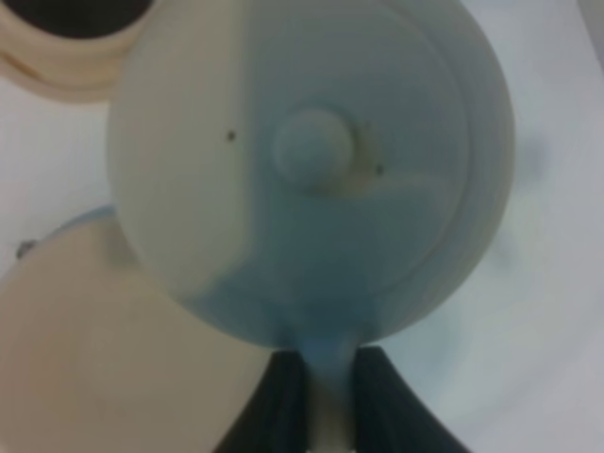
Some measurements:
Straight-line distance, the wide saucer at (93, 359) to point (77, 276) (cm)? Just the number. 3.1
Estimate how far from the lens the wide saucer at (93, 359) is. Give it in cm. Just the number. 20.9
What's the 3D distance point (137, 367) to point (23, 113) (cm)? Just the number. 9.9
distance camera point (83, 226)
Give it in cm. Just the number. 20.6
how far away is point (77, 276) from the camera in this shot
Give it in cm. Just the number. 20.4
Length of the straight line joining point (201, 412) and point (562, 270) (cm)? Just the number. 20.8
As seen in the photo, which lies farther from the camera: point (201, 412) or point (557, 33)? point (557, 33)
